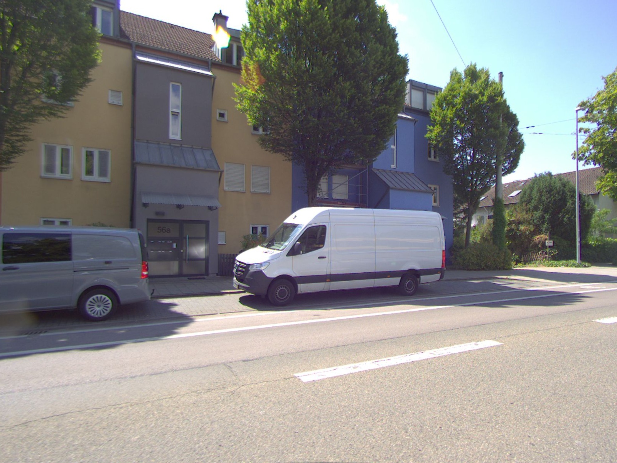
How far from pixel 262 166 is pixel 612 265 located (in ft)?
73.6

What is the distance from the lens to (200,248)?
52.0 feet

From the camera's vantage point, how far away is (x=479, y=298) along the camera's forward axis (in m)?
10.0

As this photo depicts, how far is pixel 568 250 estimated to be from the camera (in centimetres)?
2741

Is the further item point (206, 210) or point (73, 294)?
point (206, 210)

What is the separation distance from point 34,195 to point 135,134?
418 centimetres

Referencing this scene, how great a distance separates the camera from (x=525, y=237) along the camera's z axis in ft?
94.9

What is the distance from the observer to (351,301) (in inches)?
406

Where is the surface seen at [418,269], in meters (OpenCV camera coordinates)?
(3.58, 1.18, 12.13)

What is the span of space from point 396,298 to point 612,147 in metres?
27.3

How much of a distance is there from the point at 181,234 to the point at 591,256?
30849 millimetres

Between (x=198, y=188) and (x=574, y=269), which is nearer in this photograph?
(x=198, y=188)

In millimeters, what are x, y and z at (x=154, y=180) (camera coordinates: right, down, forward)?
(-5516, -1744, 13982)

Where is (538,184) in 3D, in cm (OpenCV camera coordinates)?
(1737, -339, 2786)

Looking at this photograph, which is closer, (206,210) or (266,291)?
(266,291)

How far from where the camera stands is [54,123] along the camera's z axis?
14847 mm

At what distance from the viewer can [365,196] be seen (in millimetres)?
20192

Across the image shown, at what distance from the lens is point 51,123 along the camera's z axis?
14796 mm

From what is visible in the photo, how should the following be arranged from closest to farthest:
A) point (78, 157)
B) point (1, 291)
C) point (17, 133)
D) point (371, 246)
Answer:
1. point (1, 291)
2. point (371, 246)
3. point (17, 133)
4. point (78, 157)

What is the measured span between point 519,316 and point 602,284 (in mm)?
9029

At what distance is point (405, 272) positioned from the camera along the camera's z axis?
39.4 ft

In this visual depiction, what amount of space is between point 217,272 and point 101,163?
628 cm

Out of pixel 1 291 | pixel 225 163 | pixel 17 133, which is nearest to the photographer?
pixel 1 291
